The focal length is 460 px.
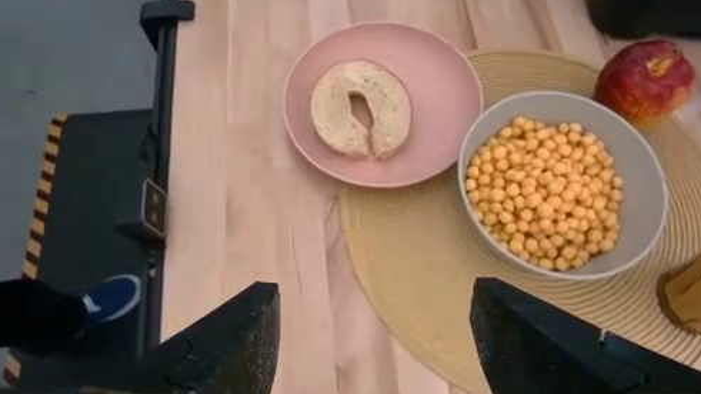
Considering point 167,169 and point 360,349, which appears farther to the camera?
point 167,169

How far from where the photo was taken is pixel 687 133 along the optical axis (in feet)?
1.575

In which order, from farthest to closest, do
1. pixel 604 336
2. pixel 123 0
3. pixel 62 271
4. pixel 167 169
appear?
pixel 123 0 → pixel 62 271 → pixel 167 169 → pixel 604 336

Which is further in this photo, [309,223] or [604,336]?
[309,223]

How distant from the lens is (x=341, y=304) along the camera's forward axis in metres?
0.401

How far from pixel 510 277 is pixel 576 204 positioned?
8.4cm

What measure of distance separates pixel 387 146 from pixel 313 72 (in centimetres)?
11.5

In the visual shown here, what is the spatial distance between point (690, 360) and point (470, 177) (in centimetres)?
23.8

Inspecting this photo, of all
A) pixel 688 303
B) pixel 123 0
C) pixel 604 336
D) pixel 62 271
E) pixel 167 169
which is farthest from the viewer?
pixel 123 0

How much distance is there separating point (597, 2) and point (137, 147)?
1246 millimetres

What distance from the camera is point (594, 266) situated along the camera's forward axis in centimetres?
38.6

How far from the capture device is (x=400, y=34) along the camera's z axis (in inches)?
19.94

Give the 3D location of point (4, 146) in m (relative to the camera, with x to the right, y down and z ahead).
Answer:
(-1.073, -0.157, 1.395)

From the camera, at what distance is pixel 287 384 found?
373mm

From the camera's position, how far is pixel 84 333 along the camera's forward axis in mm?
1149

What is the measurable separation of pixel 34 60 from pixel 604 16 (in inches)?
67.00

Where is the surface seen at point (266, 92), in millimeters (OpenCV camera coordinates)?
(-90, -111, 493)

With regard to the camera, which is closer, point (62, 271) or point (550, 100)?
point (550, 100)

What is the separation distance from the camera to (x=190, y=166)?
0.455 metres

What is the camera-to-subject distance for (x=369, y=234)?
1.405 feet

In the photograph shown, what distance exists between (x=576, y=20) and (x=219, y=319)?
0.585 metres

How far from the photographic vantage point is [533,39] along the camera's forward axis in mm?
528

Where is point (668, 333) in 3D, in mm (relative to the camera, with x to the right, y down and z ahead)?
(274, 118, 397)
